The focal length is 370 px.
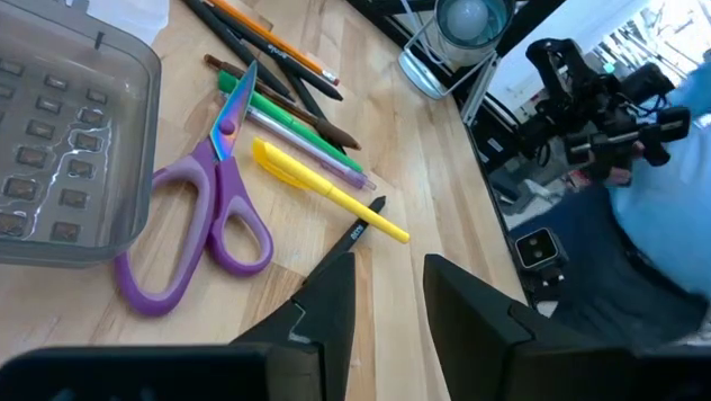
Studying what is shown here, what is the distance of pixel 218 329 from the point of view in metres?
0.15

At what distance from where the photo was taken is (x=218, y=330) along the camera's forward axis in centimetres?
14.6

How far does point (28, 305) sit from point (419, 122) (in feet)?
1.10

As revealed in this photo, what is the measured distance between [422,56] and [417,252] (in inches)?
13.93

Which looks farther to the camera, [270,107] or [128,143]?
[270,107]

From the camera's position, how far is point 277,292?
17.2 centimetres

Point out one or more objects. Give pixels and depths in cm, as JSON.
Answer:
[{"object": "grey textured lid", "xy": [62, 145], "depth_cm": 14.1}, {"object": "yellow pen", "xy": [326, 192], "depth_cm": 21.4}]

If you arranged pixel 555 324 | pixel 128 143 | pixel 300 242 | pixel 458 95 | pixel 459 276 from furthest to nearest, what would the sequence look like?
pixel 458 95 → pixel 300 242 → pixel 128 143 → pixel 459 276 → pixel 555 324

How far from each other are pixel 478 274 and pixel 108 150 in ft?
0.89

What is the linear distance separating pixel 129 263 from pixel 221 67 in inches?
5.30

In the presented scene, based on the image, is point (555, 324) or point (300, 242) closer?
point (555, 324)

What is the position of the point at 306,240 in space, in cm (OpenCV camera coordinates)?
(-2.7, 2.2, 20.1)

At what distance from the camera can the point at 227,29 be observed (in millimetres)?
241

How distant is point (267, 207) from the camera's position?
19.4 cm

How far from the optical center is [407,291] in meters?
0.23

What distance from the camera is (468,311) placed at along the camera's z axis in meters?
0.07

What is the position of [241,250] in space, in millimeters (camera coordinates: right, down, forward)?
(-54, 24, 171)

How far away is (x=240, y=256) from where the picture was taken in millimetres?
170
